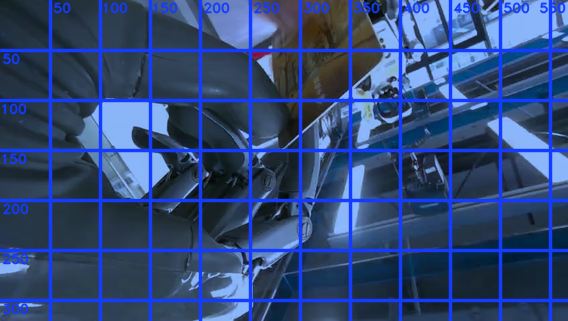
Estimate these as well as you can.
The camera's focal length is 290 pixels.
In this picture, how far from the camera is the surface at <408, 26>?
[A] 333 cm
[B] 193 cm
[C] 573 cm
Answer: B
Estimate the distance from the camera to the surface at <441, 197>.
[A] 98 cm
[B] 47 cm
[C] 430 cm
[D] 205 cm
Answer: D
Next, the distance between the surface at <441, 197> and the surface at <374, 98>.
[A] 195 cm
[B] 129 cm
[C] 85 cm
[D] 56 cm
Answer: C
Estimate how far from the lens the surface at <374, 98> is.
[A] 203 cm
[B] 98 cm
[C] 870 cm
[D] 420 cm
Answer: A
